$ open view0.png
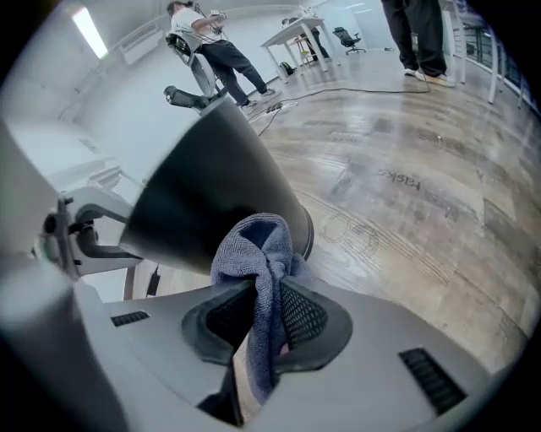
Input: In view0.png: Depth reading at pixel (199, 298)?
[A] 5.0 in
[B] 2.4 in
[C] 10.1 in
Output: B
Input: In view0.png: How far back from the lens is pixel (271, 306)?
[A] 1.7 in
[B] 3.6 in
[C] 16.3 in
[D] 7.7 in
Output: B
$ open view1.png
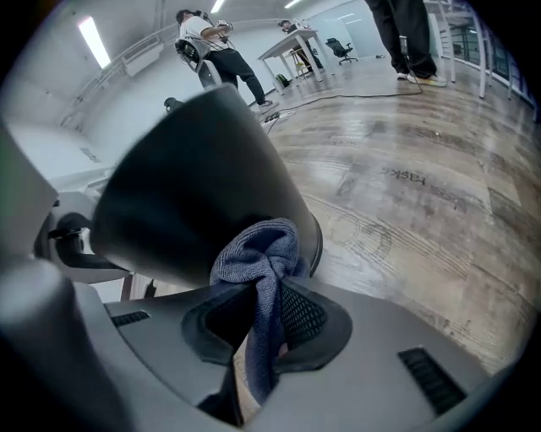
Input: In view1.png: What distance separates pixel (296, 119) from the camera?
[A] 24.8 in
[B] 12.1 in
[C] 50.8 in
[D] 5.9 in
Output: A
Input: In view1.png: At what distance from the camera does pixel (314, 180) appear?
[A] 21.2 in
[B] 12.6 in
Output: B
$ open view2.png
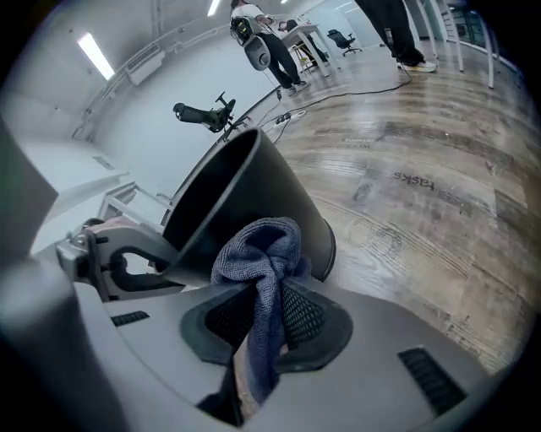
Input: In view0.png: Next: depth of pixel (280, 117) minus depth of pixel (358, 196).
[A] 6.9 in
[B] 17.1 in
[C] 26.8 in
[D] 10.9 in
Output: B
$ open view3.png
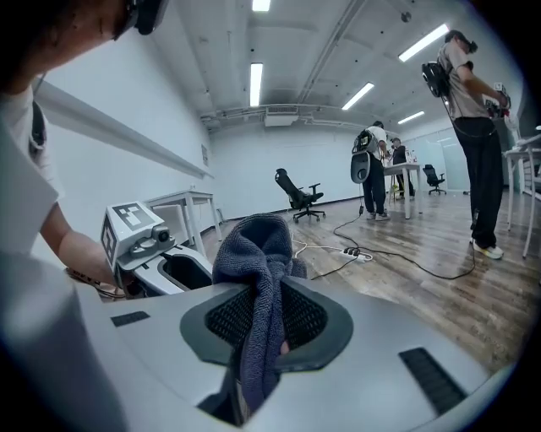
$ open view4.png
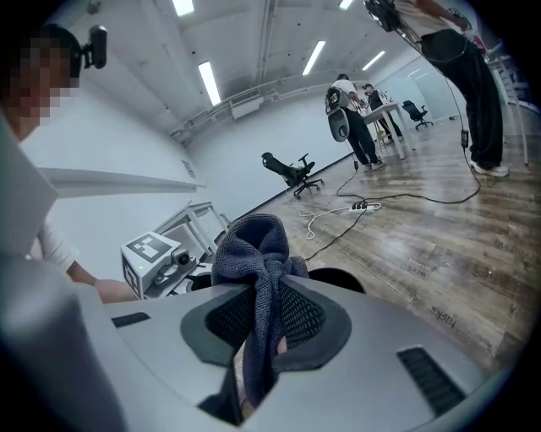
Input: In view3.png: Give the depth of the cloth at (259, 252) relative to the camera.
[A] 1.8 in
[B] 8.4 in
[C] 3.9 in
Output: C
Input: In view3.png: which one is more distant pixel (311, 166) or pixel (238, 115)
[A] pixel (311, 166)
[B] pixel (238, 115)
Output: A
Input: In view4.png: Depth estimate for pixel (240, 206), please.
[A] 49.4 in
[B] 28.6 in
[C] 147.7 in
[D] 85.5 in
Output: C
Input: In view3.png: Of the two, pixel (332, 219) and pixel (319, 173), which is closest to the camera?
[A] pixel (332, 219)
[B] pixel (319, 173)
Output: A
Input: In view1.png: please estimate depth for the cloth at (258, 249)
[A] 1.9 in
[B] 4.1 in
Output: B
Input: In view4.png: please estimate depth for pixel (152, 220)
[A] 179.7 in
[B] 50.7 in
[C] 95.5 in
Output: B
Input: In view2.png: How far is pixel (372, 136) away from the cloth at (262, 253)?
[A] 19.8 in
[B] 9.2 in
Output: A
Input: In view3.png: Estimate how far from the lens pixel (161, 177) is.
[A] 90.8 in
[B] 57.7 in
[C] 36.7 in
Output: B
